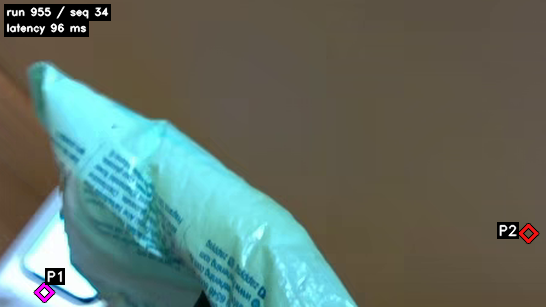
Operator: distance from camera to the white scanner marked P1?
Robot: 30.5 centimetres
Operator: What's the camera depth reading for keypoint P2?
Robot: 40.4 centimetres
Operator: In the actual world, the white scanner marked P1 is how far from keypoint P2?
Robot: 45.1 centimetres
